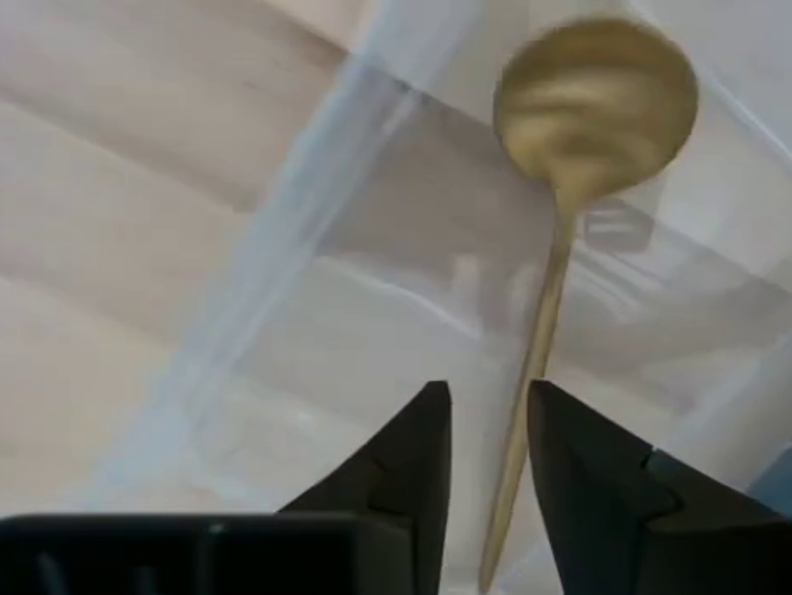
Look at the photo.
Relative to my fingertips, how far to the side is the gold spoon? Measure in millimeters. 20 millimetres right to line up with the gold spoon.
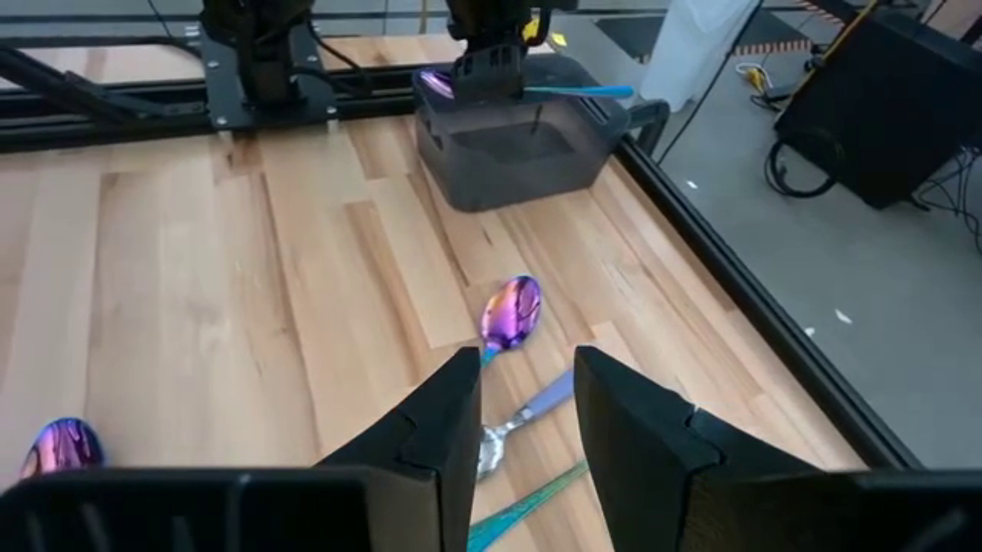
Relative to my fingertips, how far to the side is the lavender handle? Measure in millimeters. 39 millimetres right to line up with the lavender handle.
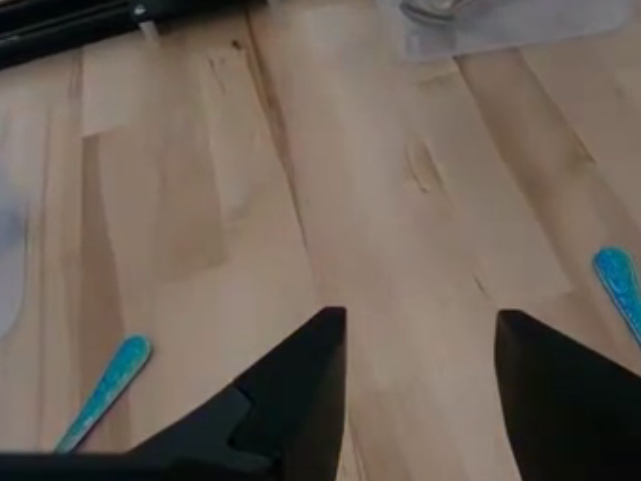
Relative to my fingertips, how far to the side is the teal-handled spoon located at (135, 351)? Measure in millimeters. 145 millimetres left to line up with the teal-handled spoon located at (135, 351).
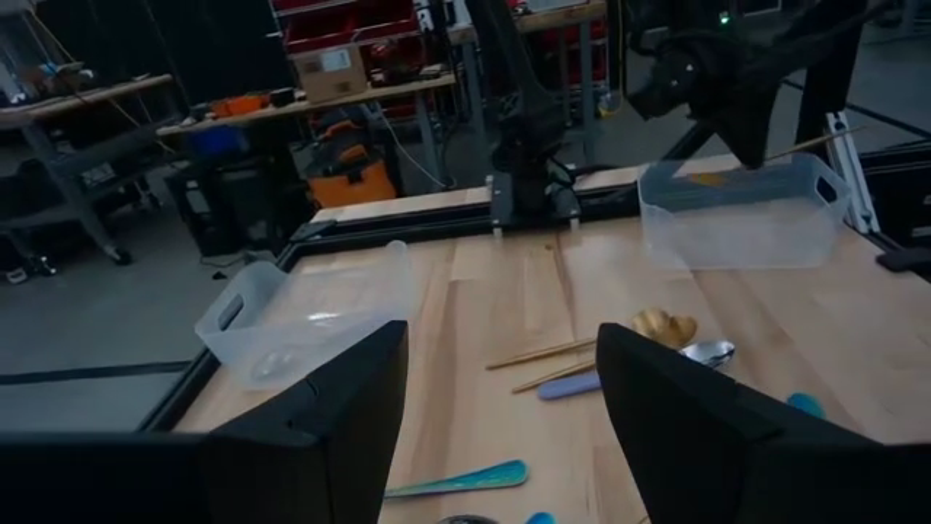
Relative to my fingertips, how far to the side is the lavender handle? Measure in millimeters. 68 millimetres right to line up with the lavender handle.
